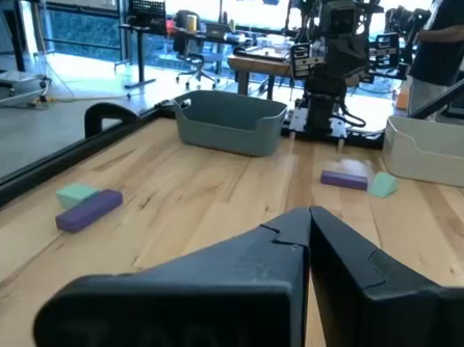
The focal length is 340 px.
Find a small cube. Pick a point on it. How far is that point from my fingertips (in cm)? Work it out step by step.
Where the fingertips would meet: at (307, 222), depth ≈ 11.0 cm
Small cube: at (75, 220), depth ≈ 35.7 cm
Ahead = object depth - fingertip depth = 35.7 - 11.0 = 24.7 cm
Right of the fingertips ≈ -22.4 cm
Down from the fingertips ≈ 4.2 cm
Total distance = √(ahead² + right² + down²) = √(24.7² + (-22.4)² + 4.2²) = 33.6 cm
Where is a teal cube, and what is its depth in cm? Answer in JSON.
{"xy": [77, 191], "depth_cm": 40.3}
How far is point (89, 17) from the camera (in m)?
4.228
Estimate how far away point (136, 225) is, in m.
0.382
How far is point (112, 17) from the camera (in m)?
4.210
